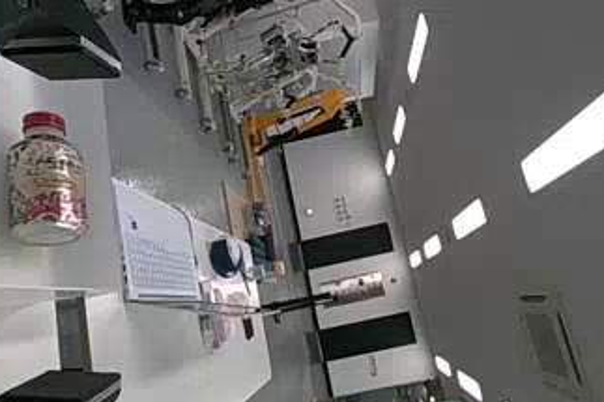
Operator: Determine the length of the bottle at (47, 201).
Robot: 0.136 m
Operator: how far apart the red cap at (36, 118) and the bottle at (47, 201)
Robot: 0.096 m
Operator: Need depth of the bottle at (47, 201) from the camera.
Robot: 0.380 m
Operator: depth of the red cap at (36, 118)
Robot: 0.410 m
